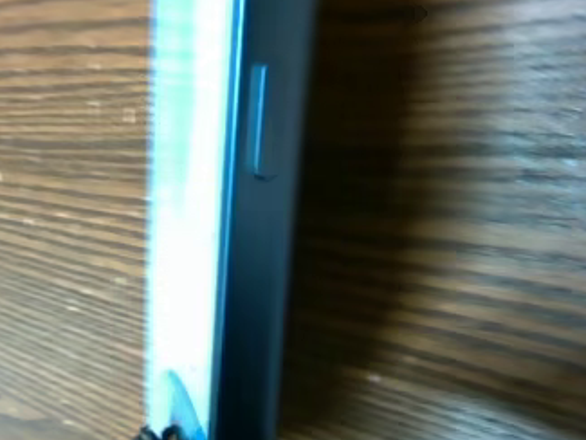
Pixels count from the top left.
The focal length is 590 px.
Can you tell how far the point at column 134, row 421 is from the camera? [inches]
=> 6.1 inches
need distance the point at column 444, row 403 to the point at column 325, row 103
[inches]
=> 2.2 inches
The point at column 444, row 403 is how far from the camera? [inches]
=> 4.1 inches
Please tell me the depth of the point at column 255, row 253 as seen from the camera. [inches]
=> 2.8 inches
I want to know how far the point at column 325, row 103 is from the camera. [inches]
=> 4.2 inches
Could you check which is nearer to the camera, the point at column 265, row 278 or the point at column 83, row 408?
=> The point at column 265, row 278
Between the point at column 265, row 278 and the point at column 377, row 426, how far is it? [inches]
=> 2.2 inches
